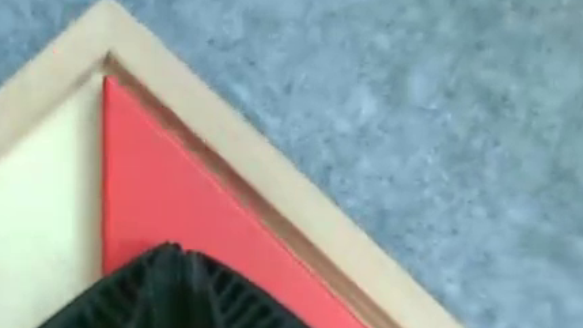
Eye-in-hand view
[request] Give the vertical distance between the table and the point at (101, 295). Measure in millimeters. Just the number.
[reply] 24
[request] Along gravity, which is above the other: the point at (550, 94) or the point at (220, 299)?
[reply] point at (220, 299)
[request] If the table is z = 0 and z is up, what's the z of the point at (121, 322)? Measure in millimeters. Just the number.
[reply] 29
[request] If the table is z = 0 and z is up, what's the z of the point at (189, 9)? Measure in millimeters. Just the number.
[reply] 0
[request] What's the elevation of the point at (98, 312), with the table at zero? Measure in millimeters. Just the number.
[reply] 27
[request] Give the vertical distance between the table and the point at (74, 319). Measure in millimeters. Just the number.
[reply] 29
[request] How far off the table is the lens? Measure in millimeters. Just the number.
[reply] 133
